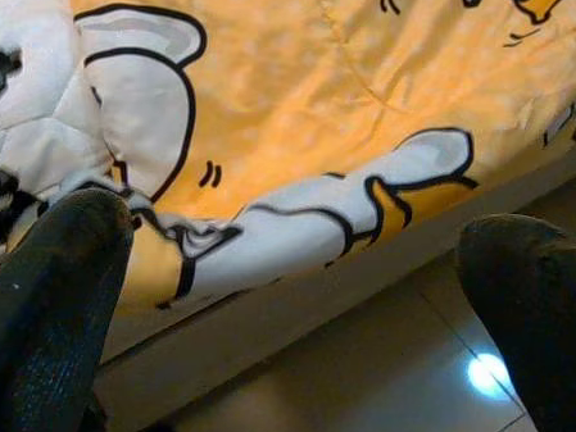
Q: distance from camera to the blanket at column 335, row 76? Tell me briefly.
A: It's roughly 415 mm from the lens.
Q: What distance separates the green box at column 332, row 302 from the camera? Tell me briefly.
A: I don't see the green box anywhere in the frame.
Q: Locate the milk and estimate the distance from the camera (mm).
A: I don't see any milk in this image.
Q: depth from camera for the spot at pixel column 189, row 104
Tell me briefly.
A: About 394 mm.
